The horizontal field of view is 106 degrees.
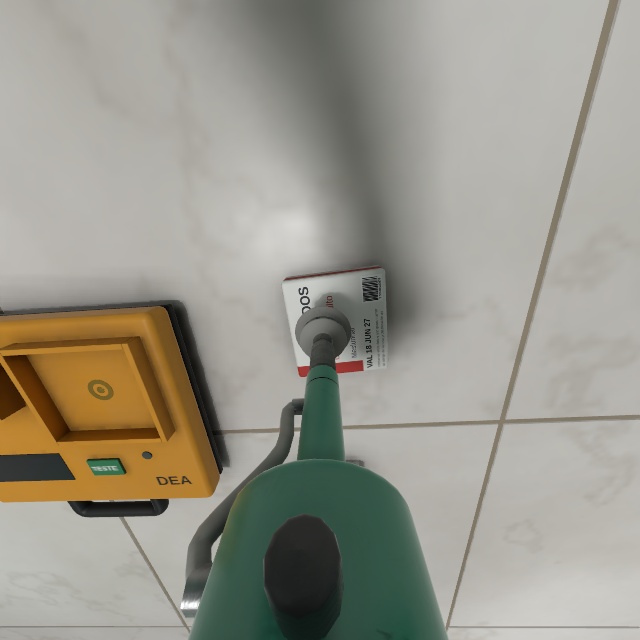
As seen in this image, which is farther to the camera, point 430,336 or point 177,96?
point 430,336

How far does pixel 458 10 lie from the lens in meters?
0.177

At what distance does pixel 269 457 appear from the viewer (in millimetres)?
87

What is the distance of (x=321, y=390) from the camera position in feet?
0.363

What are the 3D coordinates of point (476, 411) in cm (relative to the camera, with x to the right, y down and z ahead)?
(20.5, 12.0, 31.2)

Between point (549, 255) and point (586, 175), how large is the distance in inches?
2.76

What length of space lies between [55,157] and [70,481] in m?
0.373

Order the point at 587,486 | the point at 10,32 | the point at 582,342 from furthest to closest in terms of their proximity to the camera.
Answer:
the point at 587,486
the point at 582,342
the point at 10,32

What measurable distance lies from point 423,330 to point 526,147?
185 millimetres

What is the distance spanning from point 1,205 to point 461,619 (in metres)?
1.023

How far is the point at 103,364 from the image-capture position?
9.39 inches

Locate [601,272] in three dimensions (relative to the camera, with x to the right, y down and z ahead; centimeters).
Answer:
(28.8, -4.9, 24.4)

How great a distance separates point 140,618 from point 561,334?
1.000 meters

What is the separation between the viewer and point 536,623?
51.7 cm

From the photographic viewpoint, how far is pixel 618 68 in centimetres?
18.7

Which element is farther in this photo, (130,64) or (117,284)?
(117,284)

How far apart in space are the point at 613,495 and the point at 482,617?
0.412 m

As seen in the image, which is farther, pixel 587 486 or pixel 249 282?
pixel 587 486

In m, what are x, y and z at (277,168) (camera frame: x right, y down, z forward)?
(-0.039, -0.138, 0.217)

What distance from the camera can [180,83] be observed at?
19.6 centimetres

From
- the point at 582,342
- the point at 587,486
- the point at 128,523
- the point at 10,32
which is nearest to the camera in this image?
the point at 10,32

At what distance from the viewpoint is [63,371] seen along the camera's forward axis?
9.55 inches

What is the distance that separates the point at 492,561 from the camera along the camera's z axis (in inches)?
17.14
